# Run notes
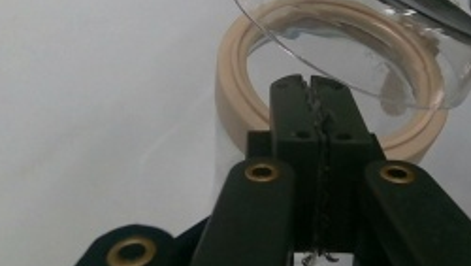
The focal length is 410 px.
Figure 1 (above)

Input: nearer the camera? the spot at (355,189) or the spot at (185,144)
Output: The spot at (355,189).
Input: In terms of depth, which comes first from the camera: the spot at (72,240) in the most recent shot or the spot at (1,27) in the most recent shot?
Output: The spot at (72,240) in the most recent shot.
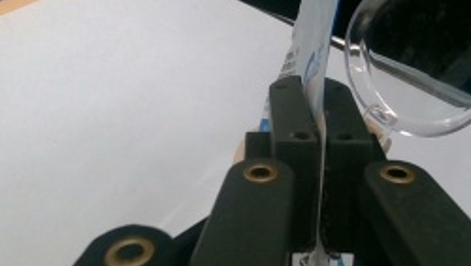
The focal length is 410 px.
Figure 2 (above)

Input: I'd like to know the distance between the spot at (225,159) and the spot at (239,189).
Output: 246 millimeters.
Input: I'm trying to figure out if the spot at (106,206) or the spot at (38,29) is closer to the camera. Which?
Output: The spot at (106,206).
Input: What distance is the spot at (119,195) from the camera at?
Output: 287 millimeters.
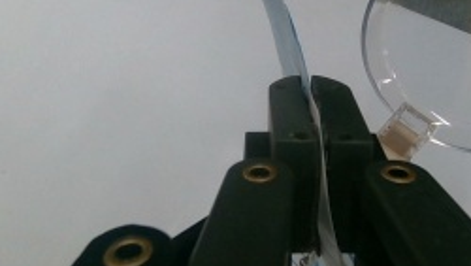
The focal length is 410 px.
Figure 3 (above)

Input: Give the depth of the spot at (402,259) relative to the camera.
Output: 61 millimeters.
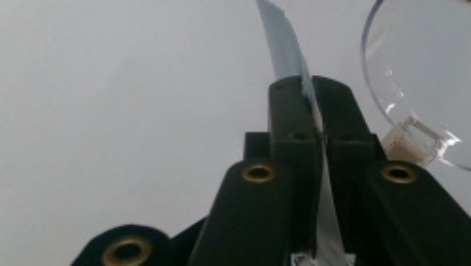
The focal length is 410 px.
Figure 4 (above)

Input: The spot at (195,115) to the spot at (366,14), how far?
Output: 160 millimeters.
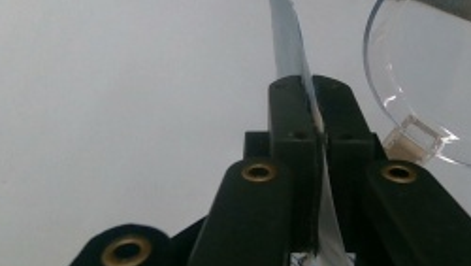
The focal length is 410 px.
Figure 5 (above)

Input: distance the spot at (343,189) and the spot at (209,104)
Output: 203 millimeters.
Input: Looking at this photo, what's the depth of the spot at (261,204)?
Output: 70 millimeters.
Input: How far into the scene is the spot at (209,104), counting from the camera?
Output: 283 millimeters.
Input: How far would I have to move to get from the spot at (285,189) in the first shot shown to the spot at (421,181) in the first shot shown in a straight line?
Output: 25 millimeters.
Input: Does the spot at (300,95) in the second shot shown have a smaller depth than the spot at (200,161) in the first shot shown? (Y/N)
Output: Y.
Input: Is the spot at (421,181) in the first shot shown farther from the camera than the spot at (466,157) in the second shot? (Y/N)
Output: N.
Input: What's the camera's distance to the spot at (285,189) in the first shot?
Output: 73 millimeters.
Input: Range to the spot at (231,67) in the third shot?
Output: 305 millimeters.
